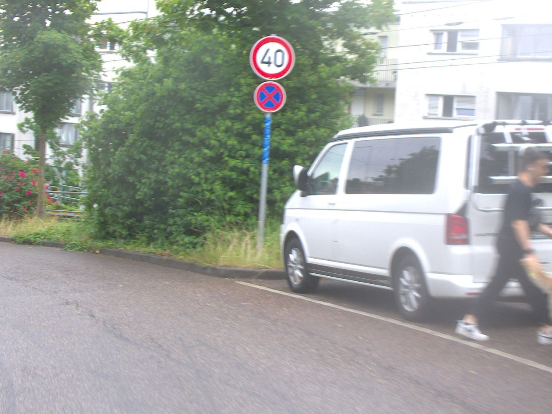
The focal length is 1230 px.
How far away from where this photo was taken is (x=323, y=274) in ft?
46.8

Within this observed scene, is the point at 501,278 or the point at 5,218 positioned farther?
the point at 5,218

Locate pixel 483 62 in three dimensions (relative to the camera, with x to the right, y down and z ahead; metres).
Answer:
(8.52, -5.92, 50.88)

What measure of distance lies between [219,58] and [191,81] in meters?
0.89

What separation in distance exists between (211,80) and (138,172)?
3095 mm

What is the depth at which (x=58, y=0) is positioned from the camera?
25.6 meters

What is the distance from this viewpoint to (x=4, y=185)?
26631 millimetres

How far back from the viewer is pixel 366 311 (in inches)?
522

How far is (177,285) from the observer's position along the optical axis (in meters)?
16.5

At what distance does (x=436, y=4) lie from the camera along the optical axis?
173 ft

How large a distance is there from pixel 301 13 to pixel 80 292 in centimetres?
510

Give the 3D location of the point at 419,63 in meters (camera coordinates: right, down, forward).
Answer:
(6.22, -6.19, 53.49)

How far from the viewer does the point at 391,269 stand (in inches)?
496

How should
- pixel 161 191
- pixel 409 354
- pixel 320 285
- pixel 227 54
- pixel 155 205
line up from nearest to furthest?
pixel 409 354, pixel 320 285, pixel 227 54, pixel 161 191, pixel 155 205

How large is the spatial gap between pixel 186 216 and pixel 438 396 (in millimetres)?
11272

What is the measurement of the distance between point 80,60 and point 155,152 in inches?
199

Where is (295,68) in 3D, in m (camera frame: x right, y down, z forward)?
(0.27, -1.88, 16.82)

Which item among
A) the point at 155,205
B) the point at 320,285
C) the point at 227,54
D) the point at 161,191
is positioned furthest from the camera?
the point at 155,205

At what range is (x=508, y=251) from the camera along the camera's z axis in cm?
1049

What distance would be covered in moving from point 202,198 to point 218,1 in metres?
2.96

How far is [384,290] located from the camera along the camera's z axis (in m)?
12.8

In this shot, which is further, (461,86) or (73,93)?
(461,86)
